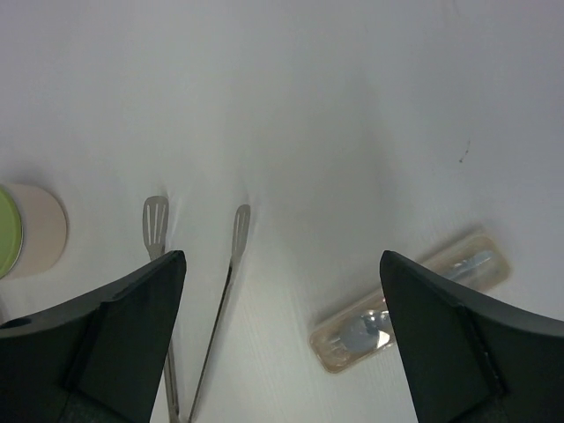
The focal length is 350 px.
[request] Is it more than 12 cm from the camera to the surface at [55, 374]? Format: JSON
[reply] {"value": false}
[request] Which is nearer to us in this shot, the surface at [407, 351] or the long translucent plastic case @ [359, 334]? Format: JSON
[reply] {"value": "surface at [407, 351]"}
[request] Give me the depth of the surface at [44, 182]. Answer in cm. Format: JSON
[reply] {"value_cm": 43.4}
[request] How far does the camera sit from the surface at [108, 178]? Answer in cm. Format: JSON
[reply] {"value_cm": 41.6}
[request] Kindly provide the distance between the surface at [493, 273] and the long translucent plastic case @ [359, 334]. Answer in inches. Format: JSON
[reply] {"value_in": 5.4}
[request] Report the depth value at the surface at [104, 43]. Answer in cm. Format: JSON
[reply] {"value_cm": 42.0}
